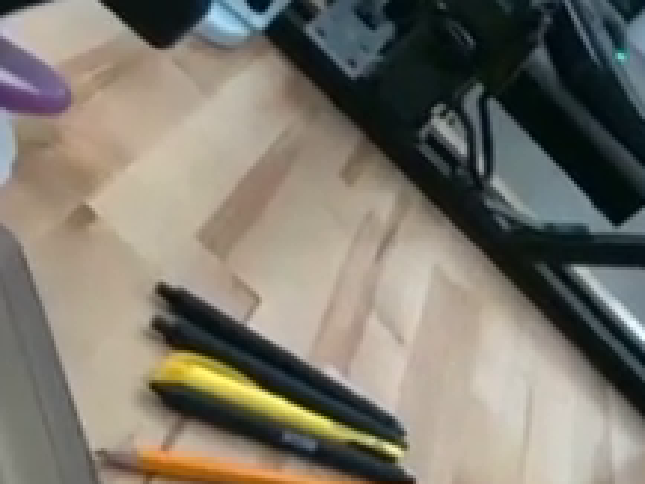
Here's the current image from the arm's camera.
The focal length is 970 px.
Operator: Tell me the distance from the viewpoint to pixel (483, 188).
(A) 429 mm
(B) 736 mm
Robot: (B) 736 mm
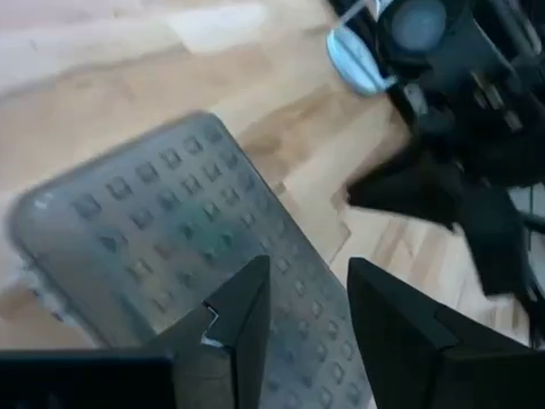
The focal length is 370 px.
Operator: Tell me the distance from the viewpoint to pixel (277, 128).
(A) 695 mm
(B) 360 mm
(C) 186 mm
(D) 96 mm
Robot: (B) 360 mm
